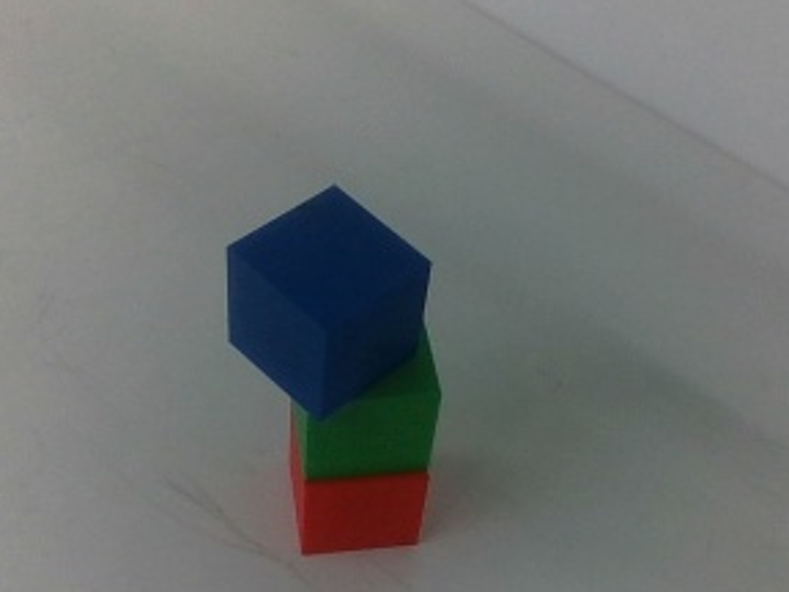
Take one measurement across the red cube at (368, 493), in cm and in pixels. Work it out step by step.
Actual span: about 5.3 cm
Opposite edges: (294, 493), (426, 493)
Apparent span = 426 - 294 = 132 px
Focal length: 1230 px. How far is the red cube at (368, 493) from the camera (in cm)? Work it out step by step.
Depth = focal length * actual span / apparent span = 1230 * 5.3 / 132 = 49.4 cm
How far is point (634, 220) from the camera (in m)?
0.677
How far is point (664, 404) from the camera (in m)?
0.597
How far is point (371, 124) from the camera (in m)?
0.695
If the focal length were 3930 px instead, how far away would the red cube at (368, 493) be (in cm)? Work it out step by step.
Depth = focal length * actual span / apparent span = 3930 * 5.3 / 132 = 157.8 cm
